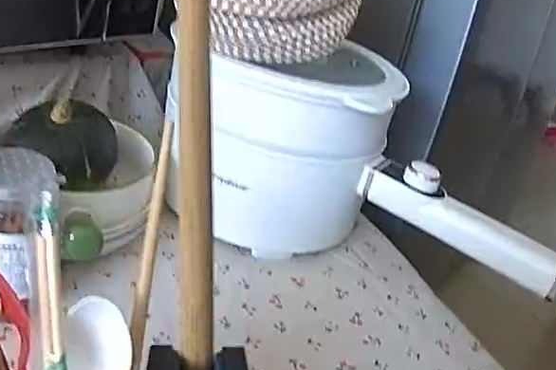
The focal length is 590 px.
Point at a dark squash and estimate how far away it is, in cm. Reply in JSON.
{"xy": [69, 133], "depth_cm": 47.5}
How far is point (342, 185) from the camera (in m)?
0.517
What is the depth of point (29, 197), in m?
0.377
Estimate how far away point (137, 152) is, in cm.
53.6
